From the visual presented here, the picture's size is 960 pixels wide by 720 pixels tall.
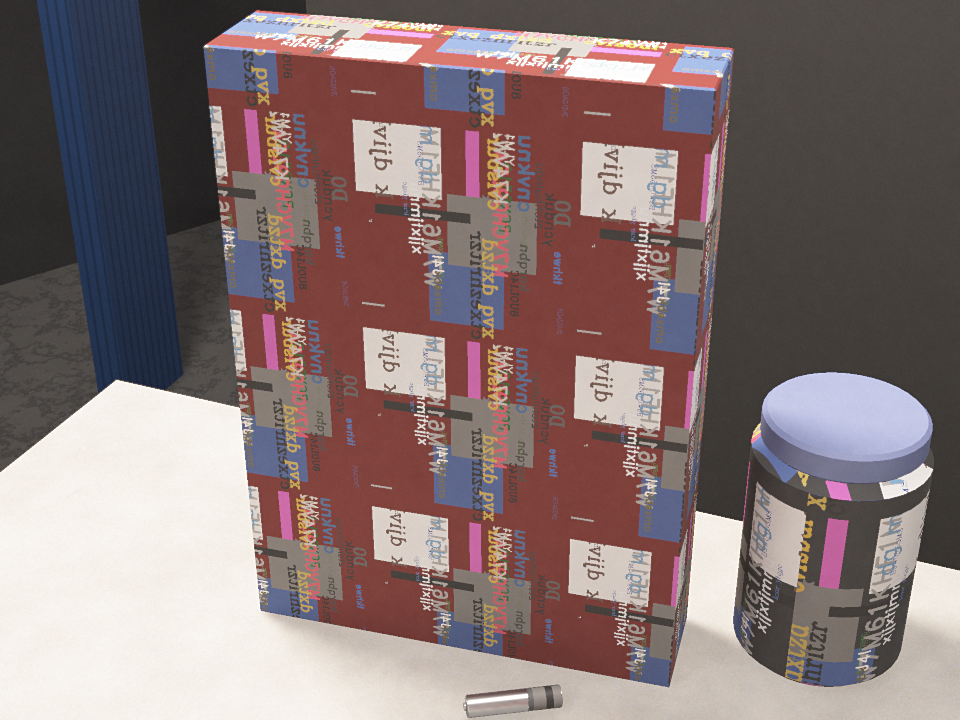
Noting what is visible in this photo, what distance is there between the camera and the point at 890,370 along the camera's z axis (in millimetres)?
1045

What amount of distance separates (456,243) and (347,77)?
3.16 inches

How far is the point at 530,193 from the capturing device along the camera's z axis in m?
0.58

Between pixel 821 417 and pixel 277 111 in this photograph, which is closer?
pixel 277 111

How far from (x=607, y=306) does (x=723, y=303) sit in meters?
0.50

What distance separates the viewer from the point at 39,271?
2790 millimetres

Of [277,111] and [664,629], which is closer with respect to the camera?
[277,111]

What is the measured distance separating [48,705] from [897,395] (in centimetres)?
41.6

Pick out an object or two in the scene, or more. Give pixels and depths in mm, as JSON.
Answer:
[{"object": "box", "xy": [472, 327], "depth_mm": 613}]

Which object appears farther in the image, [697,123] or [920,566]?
[920,566]

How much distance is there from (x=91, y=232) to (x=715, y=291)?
4.379ft

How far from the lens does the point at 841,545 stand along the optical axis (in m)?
0.63

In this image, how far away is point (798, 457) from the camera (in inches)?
24.60

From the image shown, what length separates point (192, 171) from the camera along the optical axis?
292.4 cm

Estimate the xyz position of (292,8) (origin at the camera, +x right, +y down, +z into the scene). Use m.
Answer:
(-0.380, -0.712, 2.928)

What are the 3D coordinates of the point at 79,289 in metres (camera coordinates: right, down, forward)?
(-0.757, -0.133, 2.733)

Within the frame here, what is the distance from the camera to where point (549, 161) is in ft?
1.86

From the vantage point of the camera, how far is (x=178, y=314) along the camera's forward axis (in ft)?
8.67
